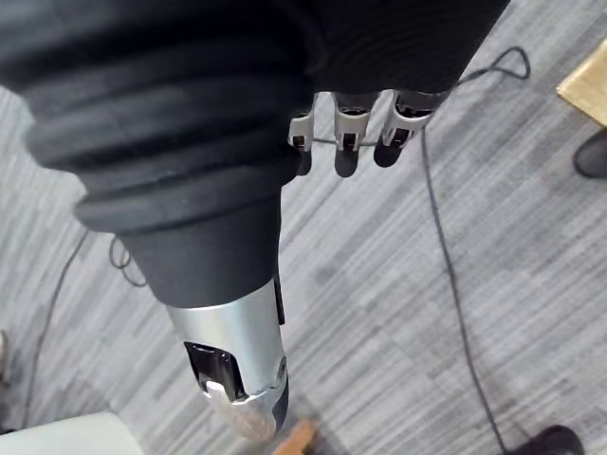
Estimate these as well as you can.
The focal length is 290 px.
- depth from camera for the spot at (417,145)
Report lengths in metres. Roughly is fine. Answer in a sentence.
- From the viewpoint of this photo, the spot at (417,145) is 0.54 metres away.
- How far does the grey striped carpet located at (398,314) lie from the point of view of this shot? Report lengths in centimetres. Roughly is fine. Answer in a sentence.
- The z-distance from the camera to the grey striped carpet located at (398,314) is 54 centimetres.
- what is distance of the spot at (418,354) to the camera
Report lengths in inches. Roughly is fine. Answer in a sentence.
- The spot at (418,354) has a depth from the camera of 21 inches.
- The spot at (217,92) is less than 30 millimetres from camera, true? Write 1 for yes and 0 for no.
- 0
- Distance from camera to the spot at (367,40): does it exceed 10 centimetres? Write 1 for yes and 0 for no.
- 0
